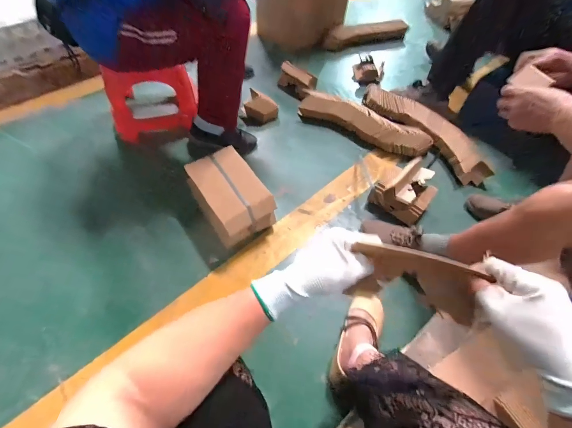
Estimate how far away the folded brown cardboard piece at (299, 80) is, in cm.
130.6
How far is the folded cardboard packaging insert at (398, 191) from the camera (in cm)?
93.9
